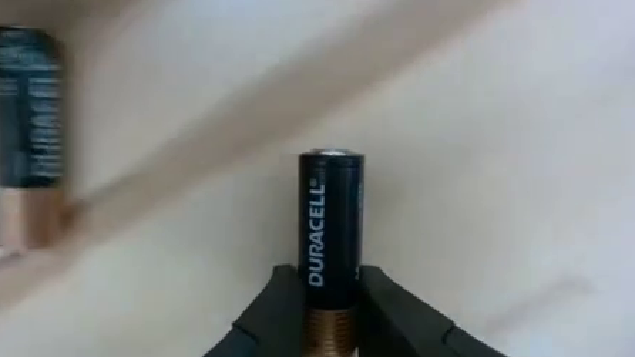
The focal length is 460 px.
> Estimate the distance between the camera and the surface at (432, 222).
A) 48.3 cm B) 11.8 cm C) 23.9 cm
B) 11.8 cm
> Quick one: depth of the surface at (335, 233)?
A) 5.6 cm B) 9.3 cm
B) 9.3 cm
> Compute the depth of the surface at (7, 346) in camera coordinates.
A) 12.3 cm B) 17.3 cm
A) 12.3 cm
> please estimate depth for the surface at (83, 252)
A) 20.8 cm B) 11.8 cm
B) 11.8 cm
